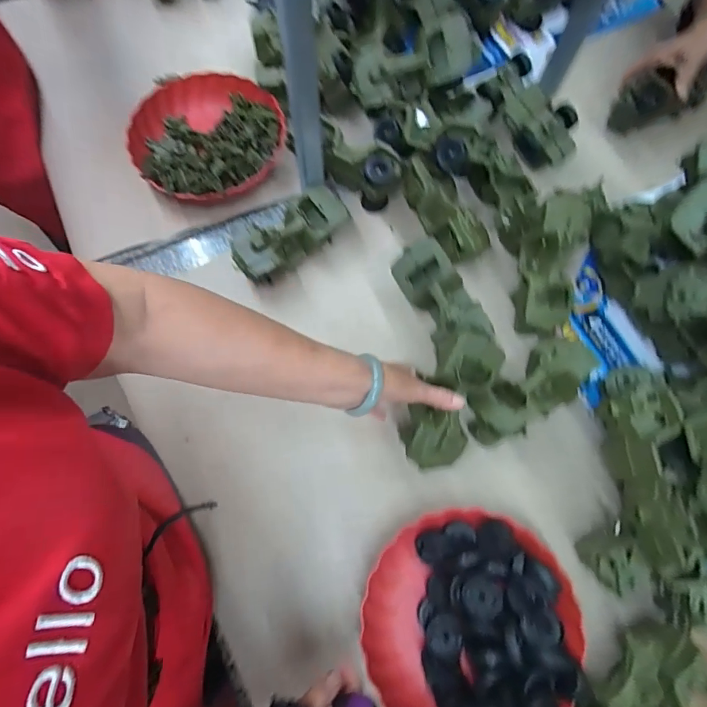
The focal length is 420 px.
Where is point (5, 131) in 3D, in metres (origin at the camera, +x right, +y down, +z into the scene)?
(-0.555, -0.353, 0.664)

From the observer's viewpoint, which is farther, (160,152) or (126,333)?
(160,152)

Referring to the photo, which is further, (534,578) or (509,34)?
(509,34)

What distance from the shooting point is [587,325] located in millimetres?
635

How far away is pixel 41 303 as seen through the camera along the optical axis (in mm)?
227

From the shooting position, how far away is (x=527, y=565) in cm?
48.1

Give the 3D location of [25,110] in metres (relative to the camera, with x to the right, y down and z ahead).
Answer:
(-0.544, -0.403, 0.691)

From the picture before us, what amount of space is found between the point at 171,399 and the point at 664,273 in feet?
2.187

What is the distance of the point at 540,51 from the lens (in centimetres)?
76.3

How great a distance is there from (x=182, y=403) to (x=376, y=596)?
344 millimetres

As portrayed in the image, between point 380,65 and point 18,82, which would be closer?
point 380,65

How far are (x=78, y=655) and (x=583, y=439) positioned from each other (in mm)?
600

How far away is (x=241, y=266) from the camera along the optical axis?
1.954ft

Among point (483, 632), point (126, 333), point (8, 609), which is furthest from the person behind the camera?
point (483, 632)

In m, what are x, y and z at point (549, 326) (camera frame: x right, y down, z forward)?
(0.277, -0.038, 0.587)

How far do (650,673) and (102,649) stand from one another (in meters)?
0.529

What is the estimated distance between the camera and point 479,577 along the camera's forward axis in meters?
0.480

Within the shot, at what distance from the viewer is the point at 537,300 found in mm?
558

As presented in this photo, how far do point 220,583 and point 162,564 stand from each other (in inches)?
9.43

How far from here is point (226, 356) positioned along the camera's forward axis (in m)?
0.343

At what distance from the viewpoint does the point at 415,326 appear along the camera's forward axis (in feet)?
2.066

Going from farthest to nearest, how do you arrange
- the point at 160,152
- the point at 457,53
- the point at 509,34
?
the point at 509,34, the point at 160,152, the point at 457,53

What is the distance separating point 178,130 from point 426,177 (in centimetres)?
42.5
